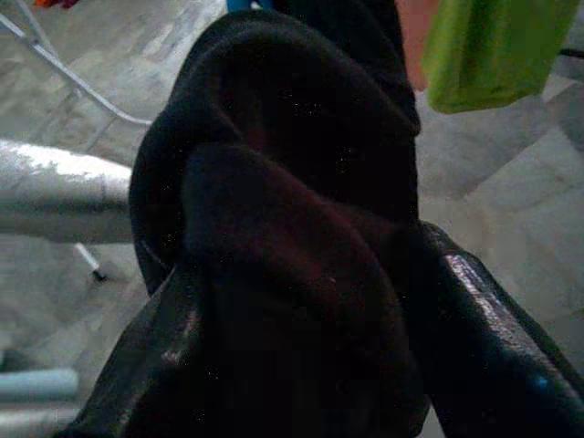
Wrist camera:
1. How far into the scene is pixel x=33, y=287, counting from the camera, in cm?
Approx. 104.7 cm.
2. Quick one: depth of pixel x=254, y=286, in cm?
Approx. 6.3 cm.
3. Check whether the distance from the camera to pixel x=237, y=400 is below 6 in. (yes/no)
Yes.
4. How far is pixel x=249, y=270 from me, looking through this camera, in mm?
Approx. 63 mm.
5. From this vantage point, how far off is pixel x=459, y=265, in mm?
Approx. 69 mm.
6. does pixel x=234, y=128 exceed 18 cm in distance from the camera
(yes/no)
No.
